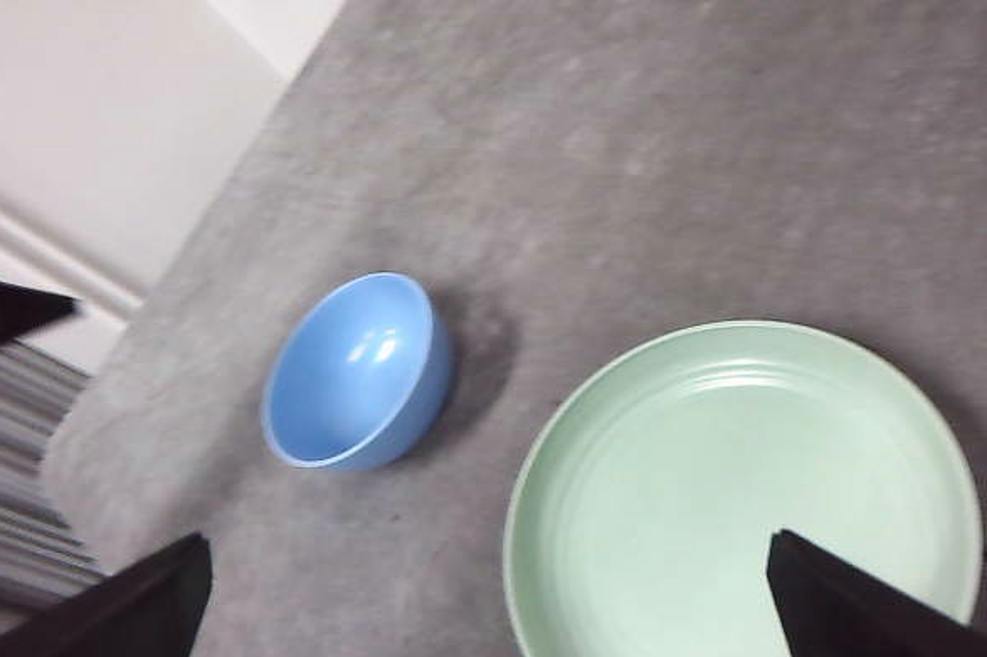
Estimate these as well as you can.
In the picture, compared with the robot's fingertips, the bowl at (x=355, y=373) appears higher.
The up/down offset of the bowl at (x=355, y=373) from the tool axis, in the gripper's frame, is 11.9 centimeters down.
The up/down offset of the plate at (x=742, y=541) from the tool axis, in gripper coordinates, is 11.6 centimeters down.
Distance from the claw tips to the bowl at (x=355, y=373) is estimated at 41.6 centimeters.
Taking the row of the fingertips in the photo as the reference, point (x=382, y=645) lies below it.
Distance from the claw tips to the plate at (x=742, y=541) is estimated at 23.9 centimeters.
